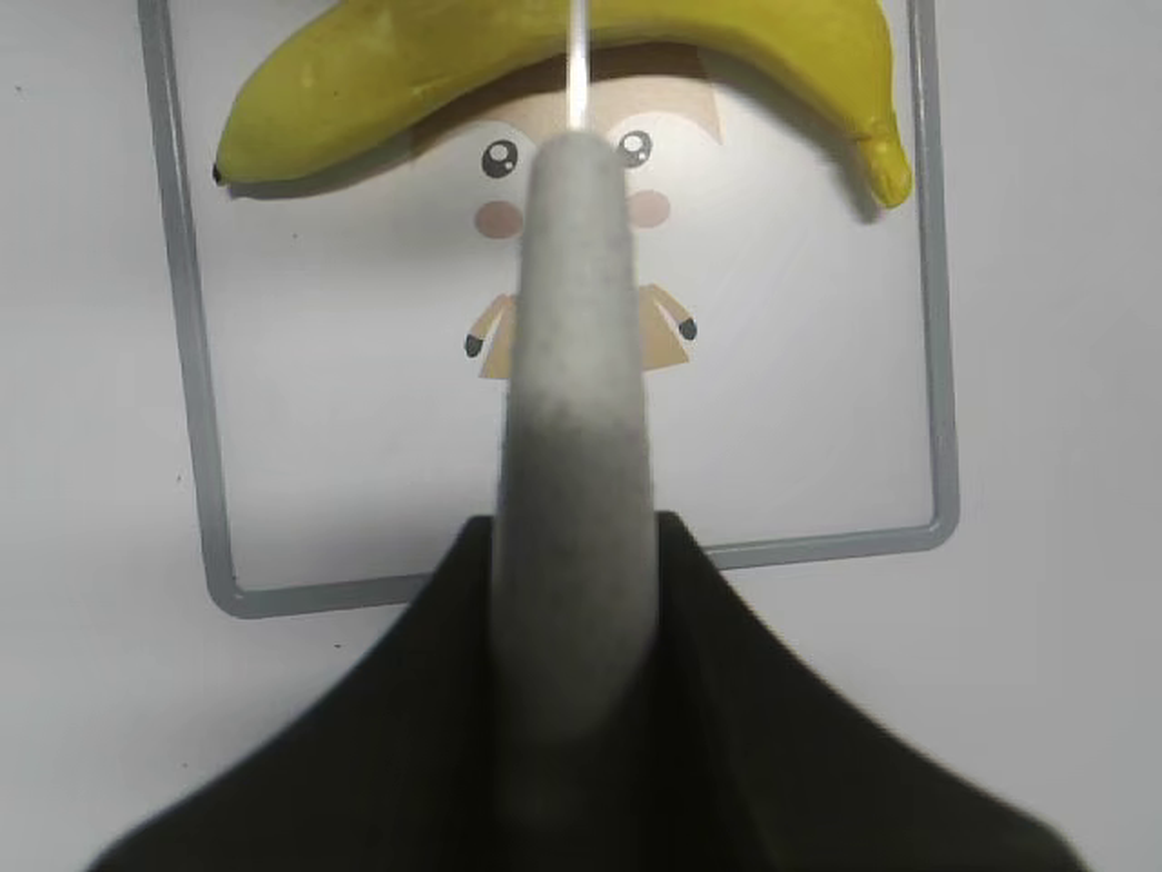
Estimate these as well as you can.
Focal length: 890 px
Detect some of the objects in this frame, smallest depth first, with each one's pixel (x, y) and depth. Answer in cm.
1. yellow banana: [362, 73], 21.4 cm
2. white cutting board: [358, 429], 25.3 cm

